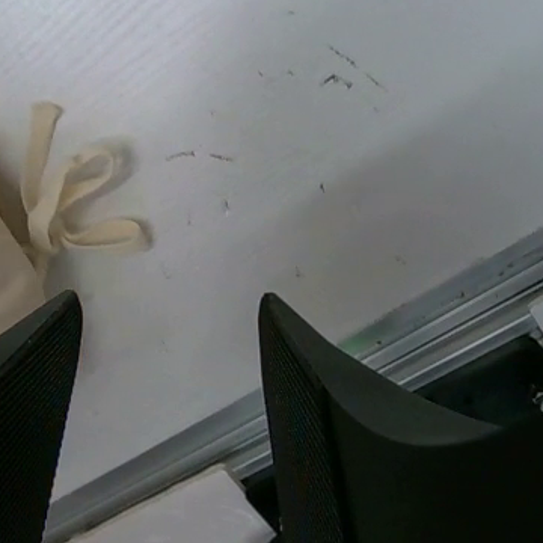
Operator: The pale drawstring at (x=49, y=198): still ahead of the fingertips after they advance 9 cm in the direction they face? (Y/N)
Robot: Y
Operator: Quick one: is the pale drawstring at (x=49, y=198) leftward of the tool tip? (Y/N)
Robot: Y
